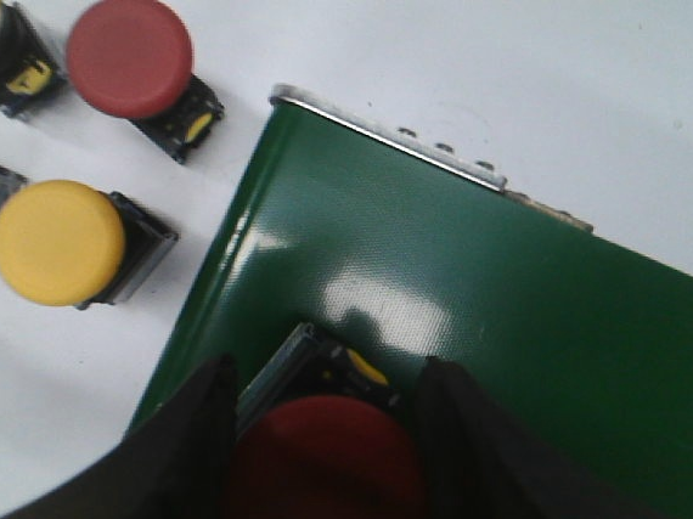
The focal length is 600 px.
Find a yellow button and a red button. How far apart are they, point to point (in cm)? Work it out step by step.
Yellow button: pixel (57, 231), depth: about 18.0 cm
Red button: pixel (128, 45), depth: about 18.3 cm
Offset in the image plane: about 6.0 cm
Depth offset = 18.3 - 18.0 = 0.3 cm
Distance = sqrt(offset in the image plane^2 + depth offset^2) = sqrt(6.0^2 + 0.3^2) = 6.0 cm
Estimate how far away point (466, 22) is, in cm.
26.6
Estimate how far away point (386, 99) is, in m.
0.263
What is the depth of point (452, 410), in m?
0.104
